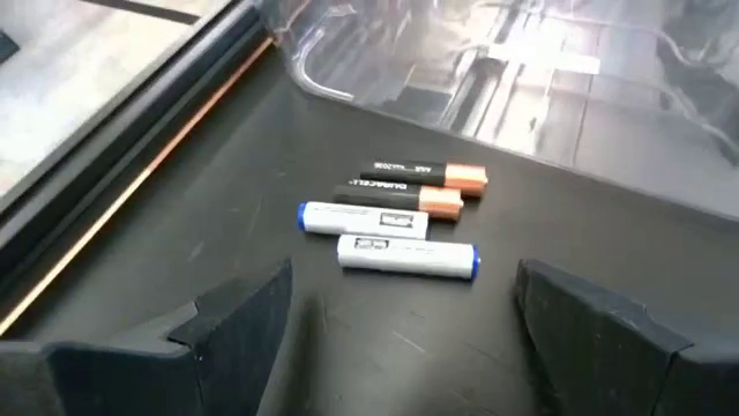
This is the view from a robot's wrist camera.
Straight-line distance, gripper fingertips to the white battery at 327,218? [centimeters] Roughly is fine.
The fingertips are 3 centimeters from the white battery at 327,218.
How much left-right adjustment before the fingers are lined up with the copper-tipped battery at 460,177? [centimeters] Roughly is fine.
Best guess: 2 centimeters right.
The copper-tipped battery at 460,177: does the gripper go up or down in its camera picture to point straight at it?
Go up to aim at the copper-tipped battery at 460,177.
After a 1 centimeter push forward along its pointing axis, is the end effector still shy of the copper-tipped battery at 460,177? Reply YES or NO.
YES.
